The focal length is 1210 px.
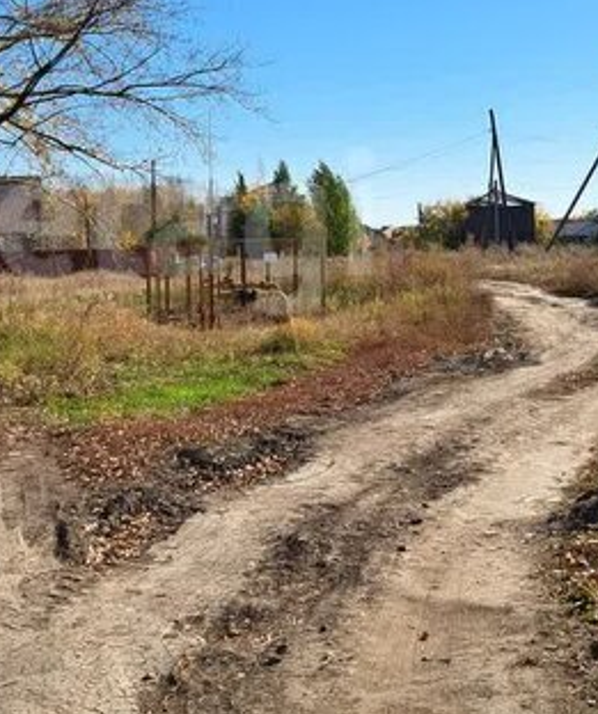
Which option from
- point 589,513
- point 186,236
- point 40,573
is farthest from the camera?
point 186,236

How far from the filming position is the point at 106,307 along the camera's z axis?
24.9 m

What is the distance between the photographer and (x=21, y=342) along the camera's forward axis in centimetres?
1823

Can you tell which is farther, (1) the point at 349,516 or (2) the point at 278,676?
(1) the point at 349,516

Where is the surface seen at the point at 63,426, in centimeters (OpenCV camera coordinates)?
(-250, 74, 1265)

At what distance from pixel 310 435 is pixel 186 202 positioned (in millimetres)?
50458

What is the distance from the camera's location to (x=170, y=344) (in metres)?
20.8

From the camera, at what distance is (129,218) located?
57.2 m

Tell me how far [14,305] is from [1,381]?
323 inches

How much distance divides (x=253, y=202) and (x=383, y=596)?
57124mm

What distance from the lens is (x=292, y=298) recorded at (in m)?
30.9

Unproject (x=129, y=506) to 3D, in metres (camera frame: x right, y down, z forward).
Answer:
(-1.27, 1.12, 9.00)

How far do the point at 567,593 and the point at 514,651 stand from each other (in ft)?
3.41

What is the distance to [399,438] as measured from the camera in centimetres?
1205

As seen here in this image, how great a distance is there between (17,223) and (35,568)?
124ft

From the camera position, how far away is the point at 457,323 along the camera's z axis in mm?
26065

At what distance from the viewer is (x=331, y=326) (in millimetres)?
24420

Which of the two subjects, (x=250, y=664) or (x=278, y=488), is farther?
(x=278, y=488)

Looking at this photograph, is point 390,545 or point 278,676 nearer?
point 278,676

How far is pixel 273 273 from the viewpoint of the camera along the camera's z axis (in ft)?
115

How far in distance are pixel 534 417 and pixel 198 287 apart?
56.3 ft

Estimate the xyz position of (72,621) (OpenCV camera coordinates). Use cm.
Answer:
(-122, 142, 642)

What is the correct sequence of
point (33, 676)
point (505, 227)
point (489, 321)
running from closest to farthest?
point (33, 676) < point (489, 321) < point (505, 227)
